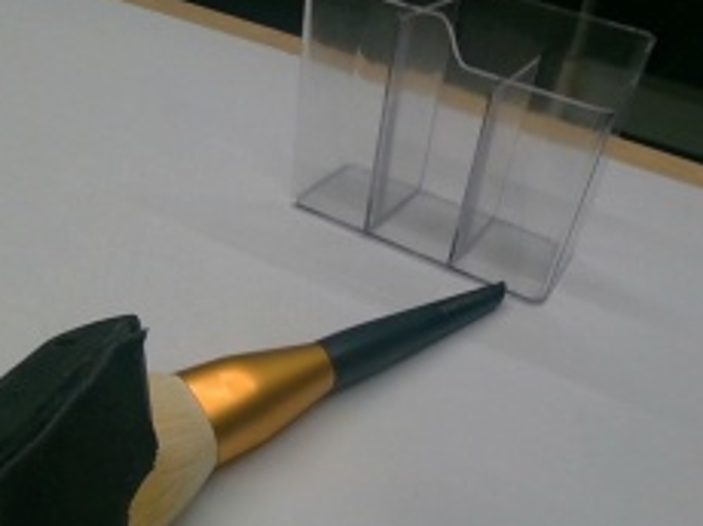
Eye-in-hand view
### Would the organizer at pixel (469, 84) get closer to the centre if the camera's view shifted left?
no

### Suppose the organizer at pixel (469, 84) and the gold ferrule traded containers that were each made to measure. Which would end up with spare room, the gold ferrule or the organizer at pixel (469, 84)?
the gold ferrule

### Would the gold ferrule take up more room on the table than the organizer at pixel (469, 84)?
no

